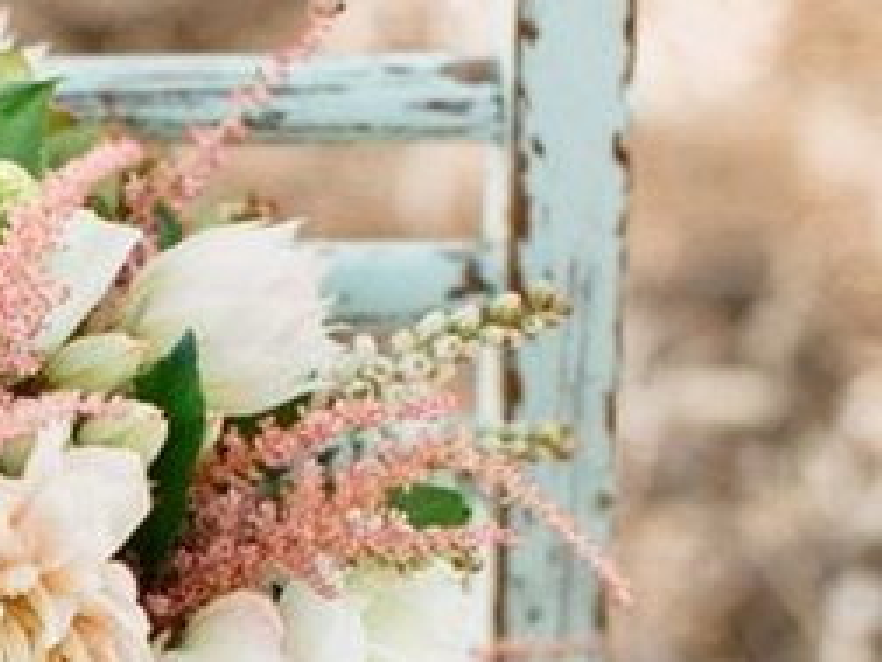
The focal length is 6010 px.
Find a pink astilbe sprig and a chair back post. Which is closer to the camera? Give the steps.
Pink astilbe sprig: at (351, 506), depth ≈ 119.3 cm
Chair back post: at (565, 169), depth ≈ 136.9 cm
Compare the depths: 119.3 < 136.9
Closer to the camera: pink astilbe sprig
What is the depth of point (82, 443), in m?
1.18
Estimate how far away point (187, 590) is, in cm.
119.1
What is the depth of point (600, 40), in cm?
135.8
